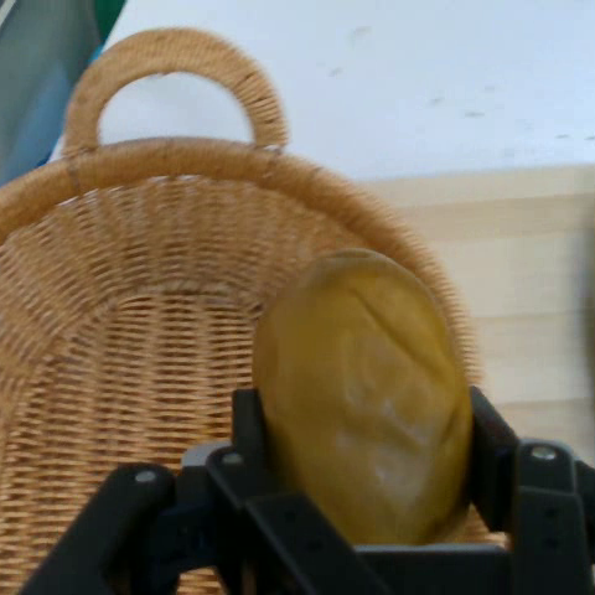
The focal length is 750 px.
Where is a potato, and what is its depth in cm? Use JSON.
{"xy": [362, 394], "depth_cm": 15.4}
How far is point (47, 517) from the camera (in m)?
0.355
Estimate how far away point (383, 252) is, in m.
0.348
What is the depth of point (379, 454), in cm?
15.0
